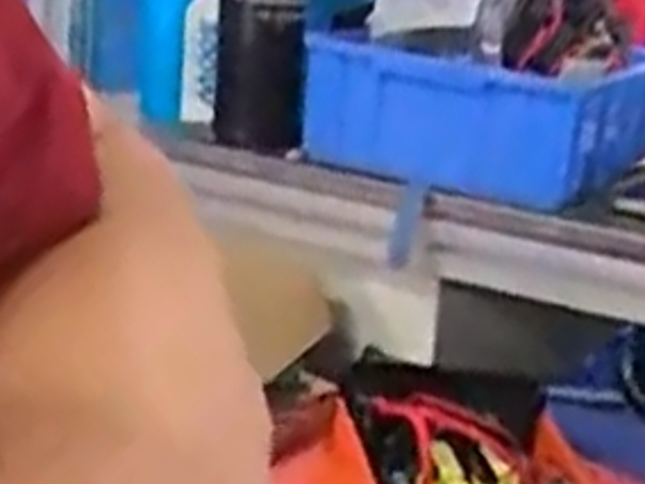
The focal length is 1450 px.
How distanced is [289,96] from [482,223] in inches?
6.97

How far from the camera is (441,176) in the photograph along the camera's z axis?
94.3 centimetres

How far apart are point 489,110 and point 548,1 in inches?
3.75

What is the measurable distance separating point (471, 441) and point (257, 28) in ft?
1.194

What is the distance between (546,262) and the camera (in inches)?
35.89

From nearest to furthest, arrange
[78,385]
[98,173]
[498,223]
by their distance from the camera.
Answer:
[78,385] → [98,173] → [498,223]

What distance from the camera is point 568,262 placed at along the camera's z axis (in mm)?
910

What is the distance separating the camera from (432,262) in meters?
0.987

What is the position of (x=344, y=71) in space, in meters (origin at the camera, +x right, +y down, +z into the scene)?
(0.015, -0.116, 0.988)

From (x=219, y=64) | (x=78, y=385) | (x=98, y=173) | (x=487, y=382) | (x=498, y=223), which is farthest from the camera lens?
(x=219, y=64)

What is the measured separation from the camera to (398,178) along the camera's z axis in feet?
3.145

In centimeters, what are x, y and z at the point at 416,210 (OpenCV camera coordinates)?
(6.2, -2.1, 94.9)

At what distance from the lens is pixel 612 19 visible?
3.480 feet

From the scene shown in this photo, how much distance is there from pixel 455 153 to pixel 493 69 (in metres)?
0.061

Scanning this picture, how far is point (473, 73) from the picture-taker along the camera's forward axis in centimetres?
91.7

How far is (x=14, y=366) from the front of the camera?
12.02 inches

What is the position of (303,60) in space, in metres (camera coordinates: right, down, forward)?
(-0.013, -0.124, 0.998)

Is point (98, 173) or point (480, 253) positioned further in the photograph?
point (480, 253)

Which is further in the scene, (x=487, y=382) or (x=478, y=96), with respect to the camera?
(x=478, y=96)

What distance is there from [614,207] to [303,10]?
0.250 m

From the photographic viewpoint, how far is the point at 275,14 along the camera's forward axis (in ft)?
3.294

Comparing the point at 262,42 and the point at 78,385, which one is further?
the point at 262,42

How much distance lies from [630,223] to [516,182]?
7.7 cm
